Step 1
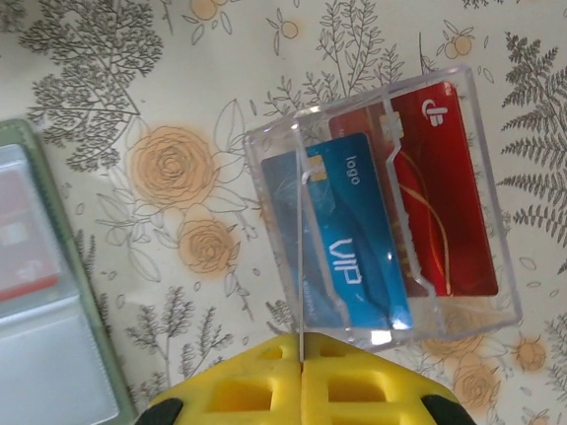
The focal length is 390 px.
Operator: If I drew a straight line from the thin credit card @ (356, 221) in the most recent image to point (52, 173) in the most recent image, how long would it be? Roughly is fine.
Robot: 140 mm
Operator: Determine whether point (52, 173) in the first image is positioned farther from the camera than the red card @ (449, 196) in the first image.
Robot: Yep
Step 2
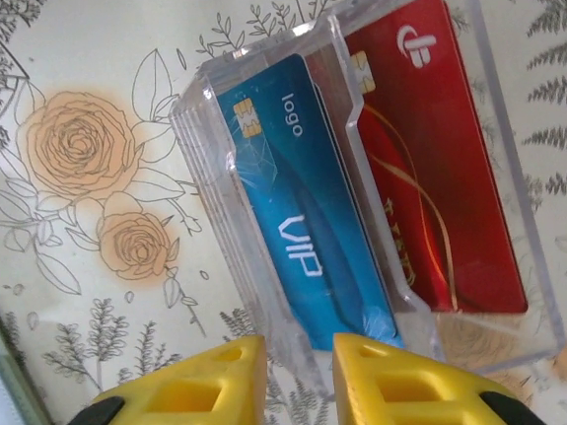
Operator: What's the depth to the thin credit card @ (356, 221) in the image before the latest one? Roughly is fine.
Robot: 163 mm
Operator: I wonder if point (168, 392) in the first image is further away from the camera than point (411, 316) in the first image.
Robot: Nope
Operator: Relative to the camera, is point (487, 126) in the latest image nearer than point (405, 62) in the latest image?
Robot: Nope
